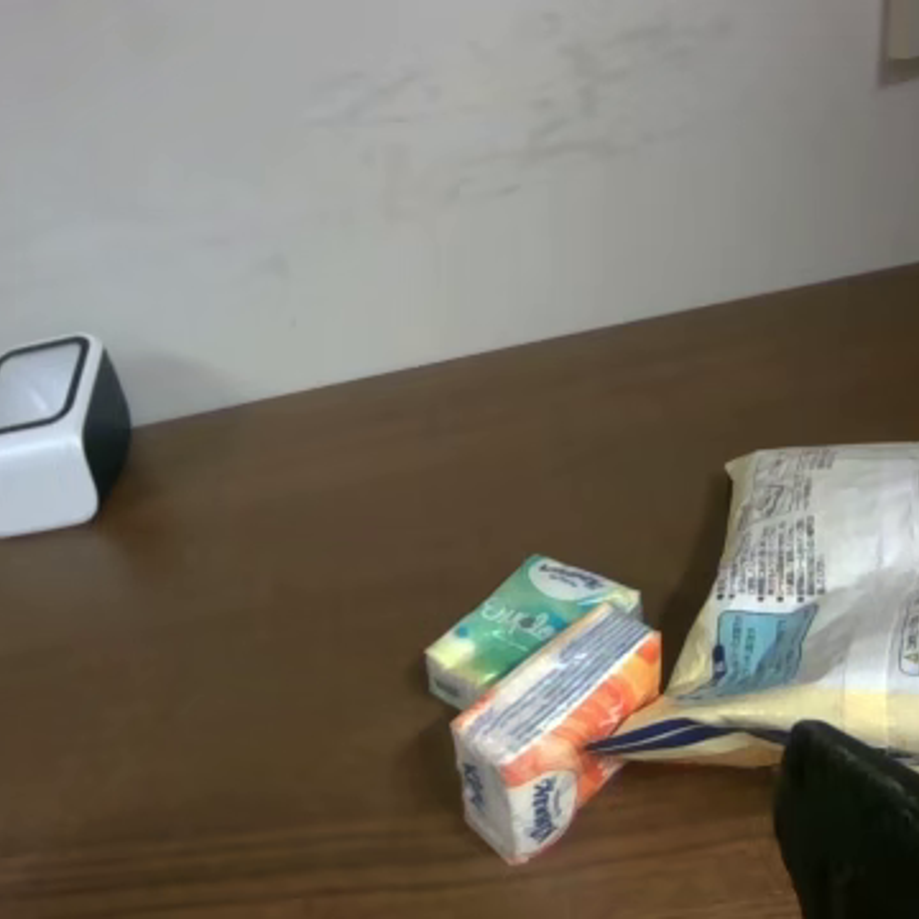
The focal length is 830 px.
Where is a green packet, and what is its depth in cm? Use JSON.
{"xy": [550, 590], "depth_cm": 33.2}
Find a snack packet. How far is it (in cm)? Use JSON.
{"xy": [897, 624], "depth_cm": 22.6}
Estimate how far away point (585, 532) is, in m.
0.41
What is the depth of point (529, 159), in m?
0.55
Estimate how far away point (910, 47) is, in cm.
51.3
